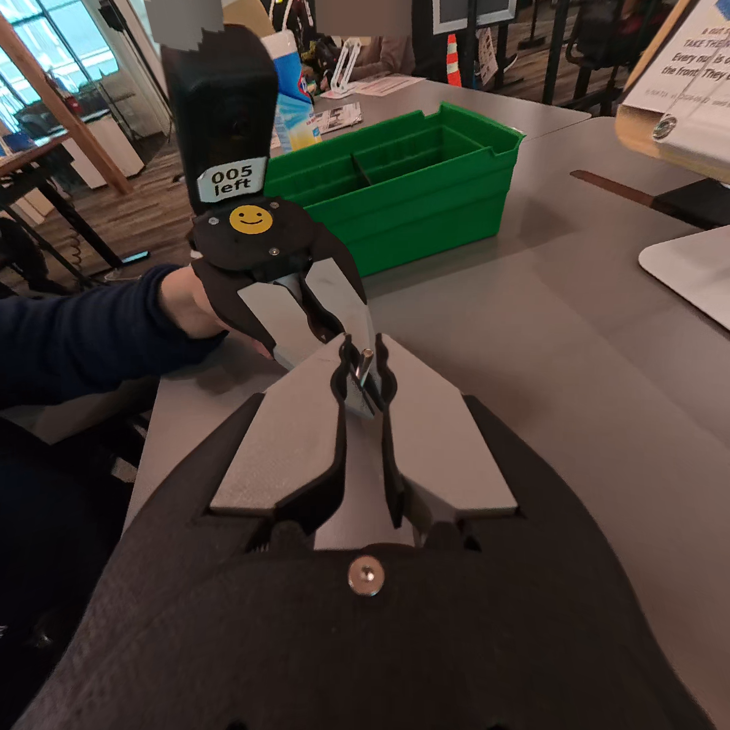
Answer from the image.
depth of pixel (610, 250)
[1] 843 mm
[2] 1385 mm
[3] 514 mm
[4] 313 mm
[4] 313 mm

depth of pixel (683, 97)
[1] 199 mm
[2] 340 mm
[1] 199 mm

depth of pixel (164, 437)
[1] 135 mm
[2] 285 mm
[2] 285 mm

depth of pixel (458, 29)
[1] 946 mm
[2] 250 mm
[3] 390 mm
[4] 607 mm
[1] 946 mm

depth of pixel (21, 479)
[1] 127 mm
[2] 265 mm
[2] 265 mm

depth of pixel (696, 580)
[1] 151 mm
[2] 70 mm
[1] 151 mm

